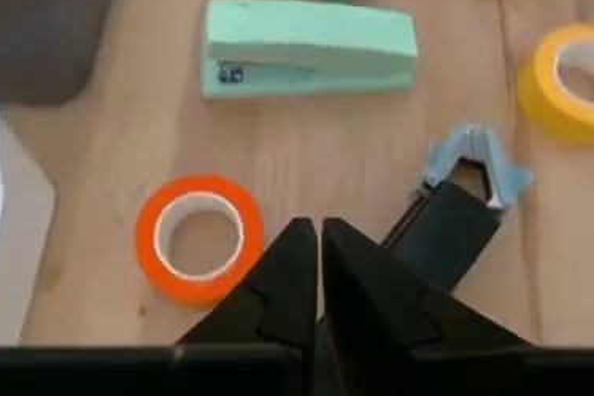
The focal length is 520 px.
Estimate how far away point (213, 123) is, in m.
0.293
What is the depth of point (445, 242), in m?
0.228
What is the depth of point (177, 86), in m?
0.304
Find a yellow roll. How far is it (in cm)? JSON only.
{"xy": [583, 46], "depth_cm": 27.9}
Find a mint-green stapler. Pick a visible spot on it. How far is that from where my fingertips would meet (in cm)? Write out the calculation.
Where the fingertips would meet: at (315, 235), depth ≈ 11.0 cm
Mint-green stapler: at (286, 46), depth ≈ 25.8 cm
Ahead = object depth − fingertip depth = 25.8 − 11.0 = 14.8 cm
Right of the fingertips ≈ -0.1 cm
Down from the fingertips ≈ -6.8 cm
Distance = √(ahead² + right² + down²) = √(14.8² + (-0.1)² + (-6.8)²) = 16.3 cm
